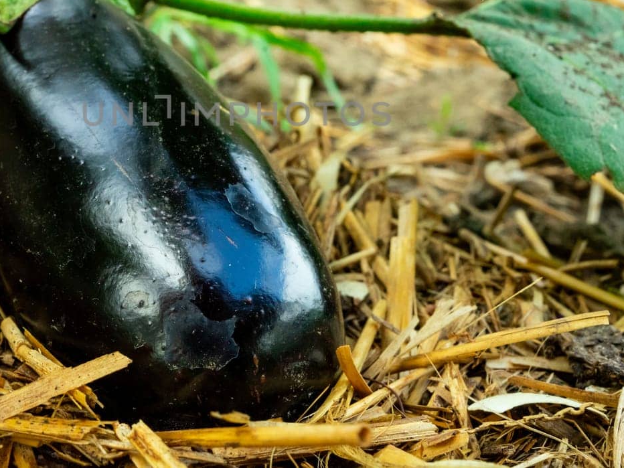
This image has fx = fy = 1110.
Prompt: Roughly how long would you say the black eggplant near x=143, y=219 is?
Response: About 13.5 cm

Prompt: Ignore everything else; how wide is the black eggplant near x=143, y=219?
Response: About 8.3 cm

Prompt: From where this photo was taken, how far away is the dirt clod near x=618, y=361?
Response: About 34.3 cm

